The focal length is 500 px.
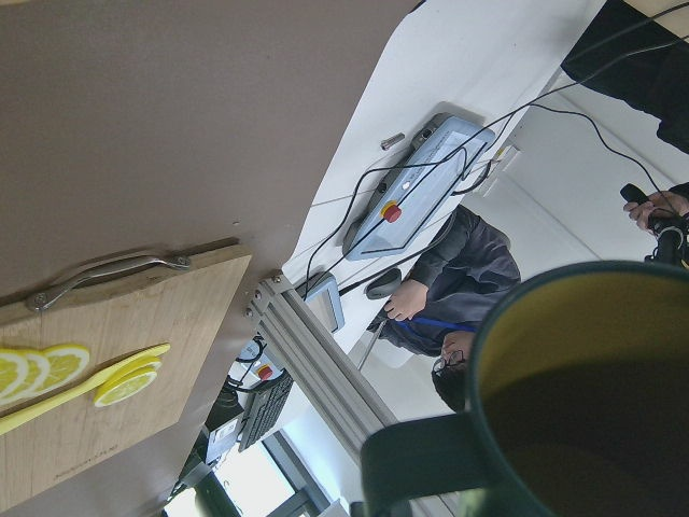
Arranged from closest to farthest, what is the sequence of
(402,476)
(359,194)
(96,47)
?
(402,476), (96,47), (359,194)

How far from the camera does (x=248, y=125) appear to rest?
0.347 meters

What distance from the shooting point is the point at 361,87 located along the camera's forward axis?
398 mm

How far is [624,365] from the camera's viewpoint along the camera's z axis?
144 mm

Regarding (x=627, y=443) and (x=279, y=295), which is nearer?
(x=627, y=443)

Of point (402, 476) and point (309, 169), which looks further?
point (309, 169)

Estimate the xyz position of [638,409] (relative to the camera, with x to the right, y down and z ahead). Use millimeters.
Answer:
(88, 44, 149)

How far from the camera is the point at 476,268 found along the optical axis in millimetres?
1414

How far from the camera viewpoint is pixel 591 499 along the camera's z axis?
6.13 inches

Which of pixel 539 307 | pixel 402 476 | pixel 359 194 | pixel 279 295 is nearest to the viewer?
pixel 402 476

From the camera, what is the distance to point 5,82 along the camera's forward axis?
0.222 meters

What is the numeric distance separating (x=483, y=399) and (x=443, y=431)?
0.133 feet

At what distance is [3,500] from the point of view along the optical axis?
494 mm

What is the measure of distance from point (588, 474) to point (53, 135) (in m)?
0.282

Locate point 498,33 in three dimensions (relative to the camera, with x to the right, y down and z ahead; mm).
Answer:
(215, -319, 701)

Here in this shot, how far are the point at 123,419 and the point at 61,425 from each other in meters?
0.086

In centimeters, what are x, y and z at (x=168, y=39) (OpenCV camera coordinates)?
(-9.1, -11.5, 25.9)

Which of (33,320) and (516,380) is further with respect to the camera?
(33,320)

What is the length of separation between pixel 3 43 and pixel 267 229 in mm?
274

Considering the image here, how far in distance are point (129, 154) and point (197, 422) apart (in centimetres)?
56.2

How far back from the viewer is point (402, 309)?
139.8cm

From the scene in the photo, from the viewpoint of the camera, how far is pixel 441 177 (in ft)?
2.861

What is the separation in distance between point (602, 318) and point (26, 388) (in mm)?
382
